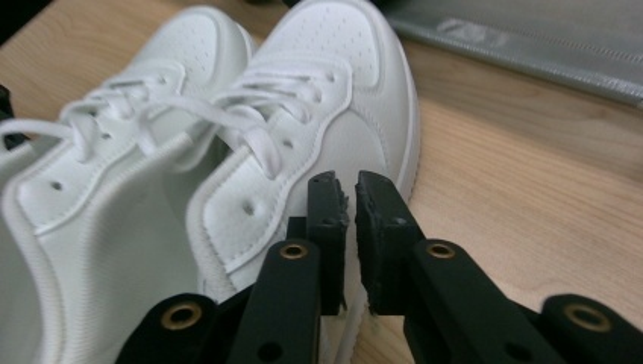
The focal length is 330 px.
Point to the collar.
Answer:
(226, 226)

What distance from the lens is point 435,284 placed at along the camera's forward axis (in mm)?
62

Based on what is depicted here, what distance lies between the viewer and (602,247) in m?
0.15

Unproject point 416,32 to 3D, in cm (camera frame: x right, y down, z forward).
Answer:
(6.7, -10.4, 22.9)

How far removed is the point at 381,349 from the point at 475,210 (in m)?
0.09

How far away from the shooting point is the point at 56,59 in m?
0.36

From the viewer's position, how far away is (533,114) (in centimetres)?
18.7

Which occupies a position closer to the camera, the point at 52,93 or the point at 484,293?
the point at 484,293

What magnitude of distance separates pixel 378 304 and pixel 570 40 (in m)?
0.21

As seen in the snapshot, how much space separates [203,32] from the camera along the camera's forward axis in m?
0.21

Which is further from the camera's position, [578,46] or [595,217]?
[578,46]

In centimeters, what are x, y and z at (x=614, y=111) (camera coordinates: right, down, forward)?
(15.8, -3.8, 17.6)

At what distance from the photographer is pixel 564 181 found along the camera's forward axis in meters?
0.17

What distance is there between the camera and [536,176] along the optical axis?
17.2cm

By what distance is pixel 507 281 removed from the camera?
154 mm

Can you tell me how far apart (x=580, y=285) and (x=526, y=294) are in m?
0.02

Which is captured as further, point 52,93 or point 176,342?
point 52,93

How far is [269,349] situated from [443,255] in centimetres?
4.1
